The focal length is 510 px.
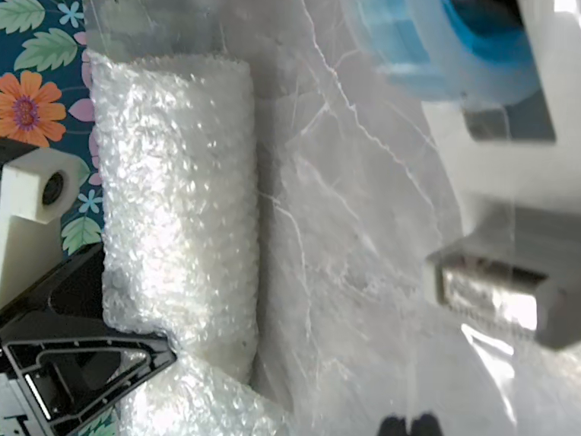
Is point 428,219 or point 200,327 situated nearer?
point 428,219

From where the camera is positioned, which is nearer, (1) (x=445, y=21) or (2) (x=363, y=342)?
(1) (x=445, y=21)

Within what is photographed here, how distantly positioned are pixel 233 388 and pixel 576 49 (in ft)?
0.858

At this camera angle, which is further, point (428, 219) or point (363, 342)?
point (363, 342)

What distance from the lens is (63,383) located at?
31.7 centimetres

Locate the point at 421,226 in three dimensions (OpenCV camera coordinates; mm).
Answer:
(48, 2, 178)

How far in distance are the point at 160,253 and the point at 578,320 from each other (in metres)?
0.217

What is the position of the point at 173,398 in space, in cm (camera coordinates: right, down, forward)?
(-5.9, 8.9, 31.0)

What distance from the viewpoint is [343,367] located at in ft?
0.797

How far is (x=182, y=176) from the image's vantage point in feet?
0.821

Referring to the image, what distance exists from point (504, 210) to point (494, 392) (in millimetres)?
75

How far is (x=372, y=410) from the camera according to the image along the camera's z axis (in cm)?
22.6

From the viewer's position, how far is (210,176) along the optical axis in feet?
0.836

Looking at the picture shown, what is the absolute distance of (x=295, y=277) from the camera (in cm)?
27.3

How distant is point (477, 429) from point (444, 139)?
102mm

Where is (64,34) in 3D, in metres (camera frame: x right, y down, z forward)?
(-0.318, -0.254, 0.795)

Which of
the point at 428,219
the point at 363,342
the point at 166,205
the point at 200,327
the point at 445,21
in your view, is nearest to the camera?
the point at 445,21

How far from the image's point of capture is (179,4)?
37.6 centimetres

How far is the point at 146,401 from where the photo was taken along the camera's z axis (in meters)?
0.321

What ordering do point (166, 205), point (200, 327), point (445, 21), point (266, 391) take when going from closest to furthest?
point (445, 21), point (166, 205), point (200, 327), point (266, 391)

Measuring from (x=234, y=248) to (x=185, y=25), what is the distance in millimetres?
173

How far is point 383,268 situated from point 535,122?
11.8 cm

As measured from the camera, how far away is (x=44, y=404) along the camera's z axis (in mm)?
313
